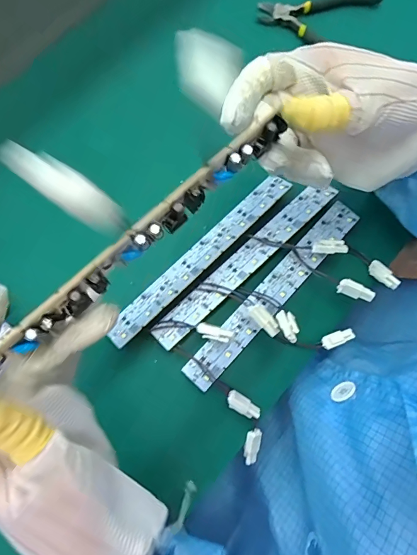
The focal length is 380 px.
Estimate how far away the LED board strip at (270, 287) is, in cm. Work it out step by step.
Edges: (348, 206), (191, 382)
True size ≈ 18.8 cm
Apparent size = √((348 − 191)² + (382 − 206)²) = 236 px
Distance from the camera = focal length × true size ÷ apparent size = 380 × 18.8 ÷ 236 = 30.3 cm
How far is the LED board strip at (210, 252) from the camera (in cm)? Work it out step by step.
Edges: (110, 341), (280, 180)
True size ≈ 18.7 cm
Apparent size = √((280 − 110)² + (341 − 180)²) = 234 px
Distance from the camera = focal length × true size ÷ apparent size = 380 × 18.7 ÷ 234 = 30.4 cm
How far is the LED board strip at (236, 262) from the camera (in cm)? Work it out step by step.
Edges: (158, 342), (322, 189)
True size ≈ 18.1 cm
Apparent size = √((322 − 158)² + (342 − 189)²) = 224 px
Distance from the camera = focal length × true size ÷ apparent size = 380 × 18.1 ÷ 224 = 30.7 cm
